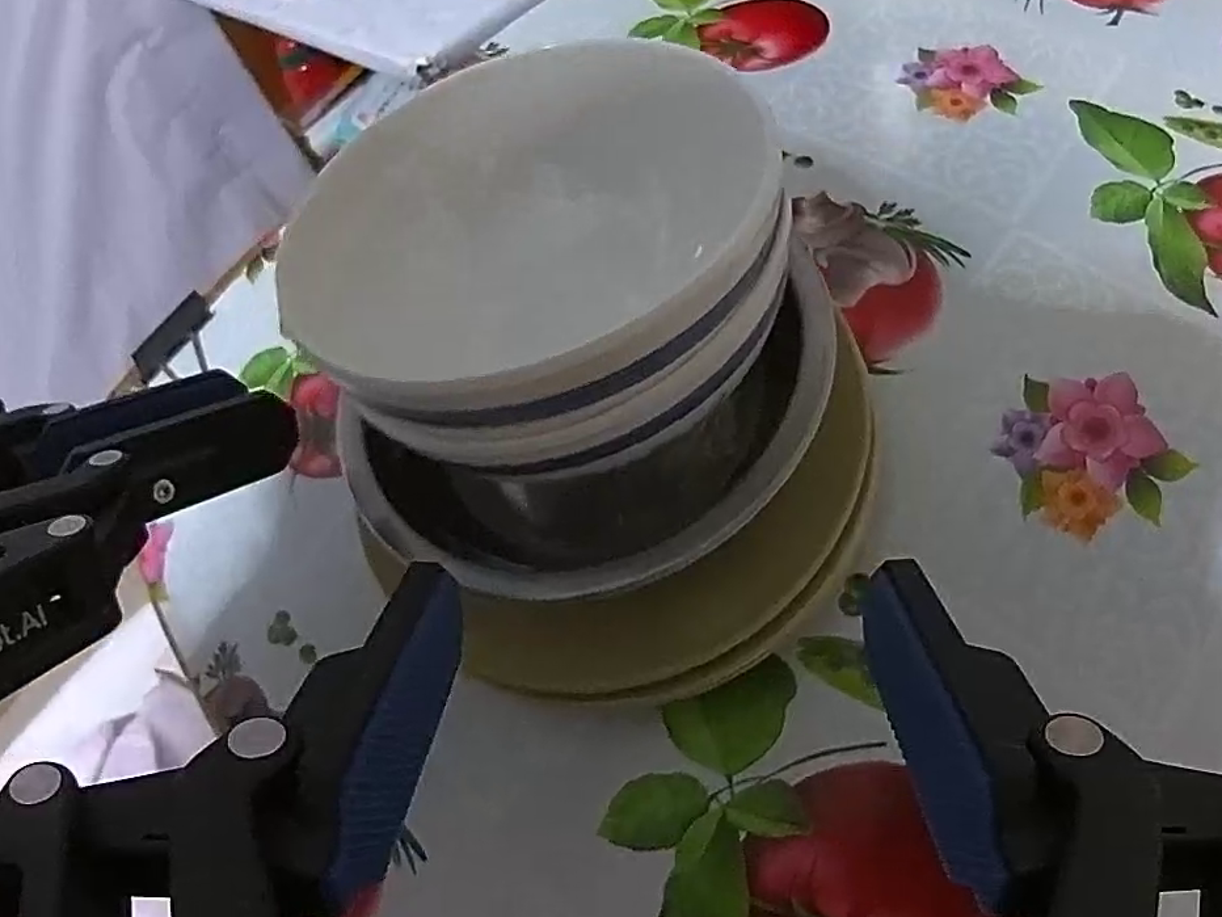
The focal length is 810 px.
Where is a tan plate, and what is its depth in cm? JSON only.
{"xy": [669, 636], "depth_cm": 17.9}
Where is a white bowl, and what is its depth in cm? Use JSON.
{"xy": [567, 205], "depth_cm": 15.9}
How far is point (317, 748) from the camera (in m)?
0.07
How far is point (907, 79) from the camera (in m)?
0.32
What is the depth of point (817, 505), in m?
0.19
